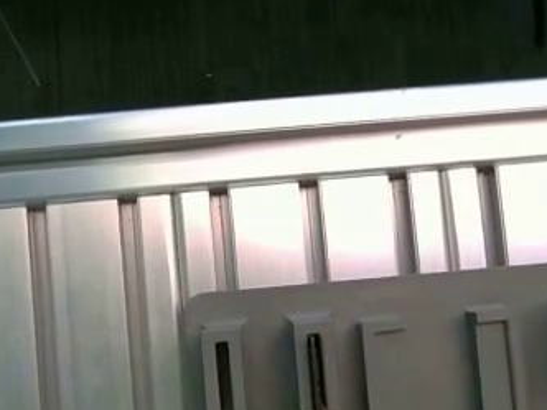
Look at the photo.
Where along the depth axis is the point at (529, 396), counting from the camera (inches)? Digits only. 10.8
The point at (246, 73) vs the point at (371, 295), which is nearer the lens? point at (371, 295)
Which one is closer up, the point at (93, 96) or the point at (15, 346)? point at (15, 346)
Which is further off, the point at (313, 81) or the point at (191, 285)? point at (313, 81)
